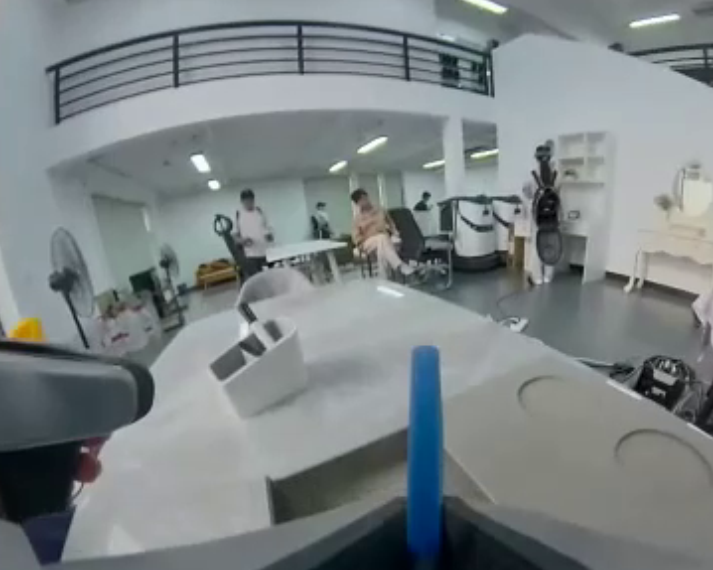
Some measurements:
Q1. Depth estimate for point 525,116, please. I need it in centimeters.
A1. 369.0

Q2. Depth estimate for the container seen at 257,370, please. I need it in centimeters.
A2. 36.0

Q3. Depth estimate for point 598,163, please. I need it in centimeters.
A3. 274.8

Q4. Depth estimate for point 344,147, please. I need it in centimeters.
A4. 569.1

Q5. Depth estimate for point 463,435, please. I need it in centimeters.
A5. 19.9

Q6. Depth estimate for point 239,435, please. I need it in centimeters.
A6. 32.8

